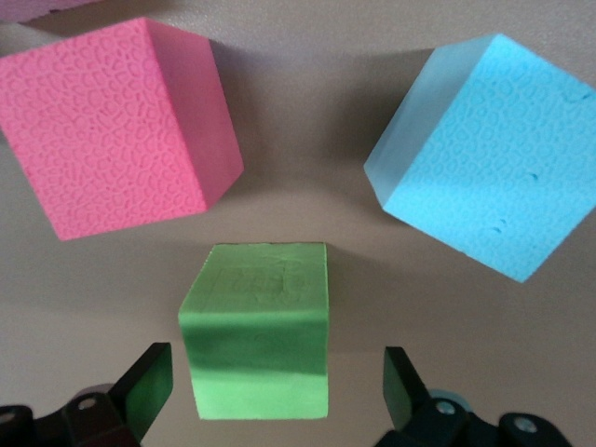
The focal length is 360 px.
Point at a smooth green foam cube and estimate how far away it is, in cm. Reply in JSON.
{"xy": [253, 317], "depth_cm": 13.7}
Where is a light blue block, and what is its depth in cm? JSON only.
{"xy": [482, 158], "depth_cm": 10.9}
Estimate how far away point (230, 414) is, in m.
0.16
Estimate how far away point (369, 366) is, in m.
0.22
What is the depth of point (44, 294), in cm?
21.5
